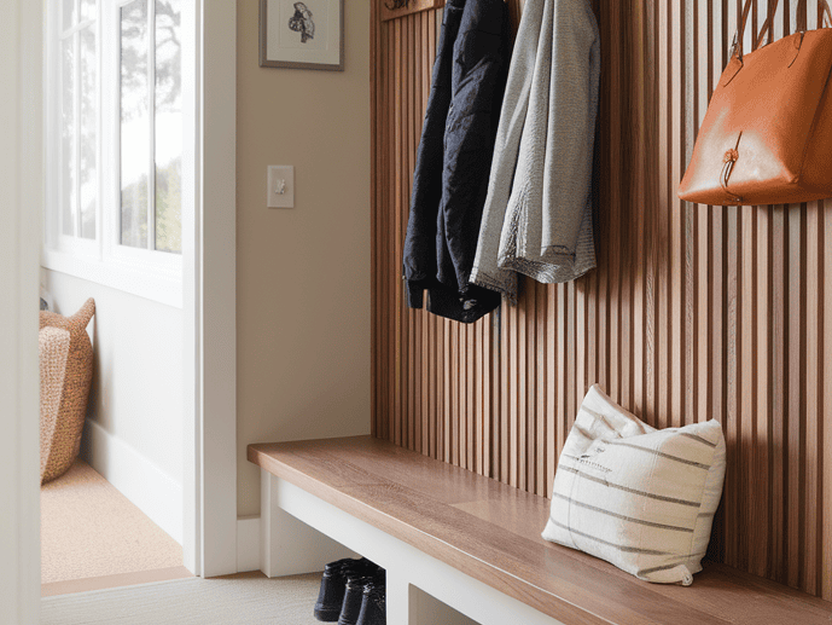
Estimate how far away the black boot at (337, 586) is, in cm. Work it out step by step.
Edge pixels: (354, 559), (318, 620)
Physical size ~ 18.2 cm
Size in the image = sqrt((354 - 318)**2 + (620 - 559)**2) = 71 px
Focal length ~ 1180 px
Depth = focal length * physical size / size in the image = 1180 * 18.2 / 71 = 302.5 cm
